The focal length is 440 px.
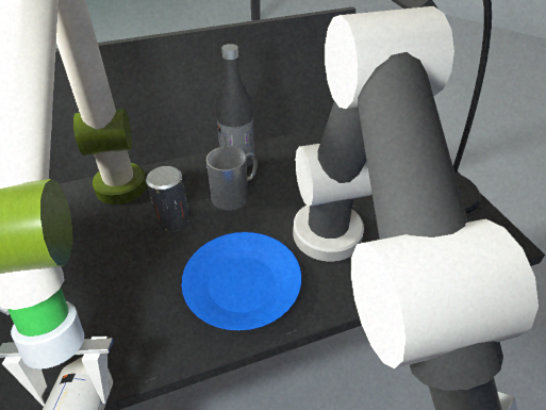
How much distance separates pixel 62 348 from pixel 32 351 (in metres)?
0.027

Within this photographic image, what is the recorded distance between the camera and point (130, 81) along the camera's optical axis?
3.930 feet

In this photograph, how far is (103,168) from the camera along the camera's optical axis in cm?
90.3

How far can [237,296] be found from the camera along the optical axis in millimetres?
772

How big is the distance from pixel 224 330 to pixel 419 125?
47.6 cm

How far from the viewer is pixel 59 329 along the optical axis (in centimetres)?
46.3

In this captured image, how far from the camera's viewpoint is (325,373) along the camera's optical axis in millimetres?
1362

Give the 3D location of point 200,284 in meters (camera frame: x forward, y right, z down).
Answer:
(0.784, -0.128, 0.141)

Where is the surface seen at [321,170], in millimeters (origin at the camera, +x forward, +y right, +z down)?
(707, 79, -55)

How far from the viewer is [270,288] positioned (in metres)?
0.785

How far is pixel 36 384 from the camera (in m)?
0.522

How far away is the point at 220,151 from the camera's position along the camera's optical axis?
0.916m

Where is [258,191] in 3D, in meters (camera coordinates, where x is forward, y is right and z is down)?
(0.974, -0.033, -0.031)

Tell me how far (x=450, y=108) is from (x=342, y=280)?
1.979 metres

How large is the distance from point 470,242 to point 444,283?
0.047 metres

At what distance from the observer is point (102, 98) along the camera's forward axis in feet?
2.640

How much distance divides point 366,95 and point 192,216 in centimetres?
54.8
